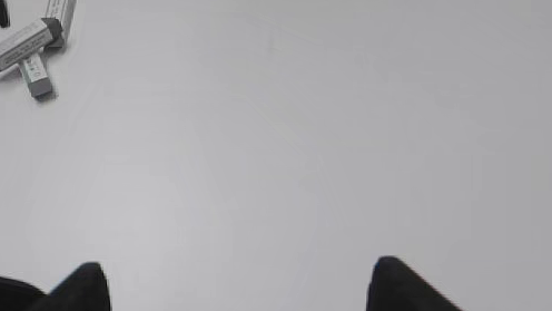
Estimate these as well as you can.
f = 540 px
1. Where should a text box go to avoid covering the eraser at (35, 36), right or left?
Right.
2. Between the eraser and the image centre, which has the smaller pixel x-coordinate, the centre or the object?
The object.
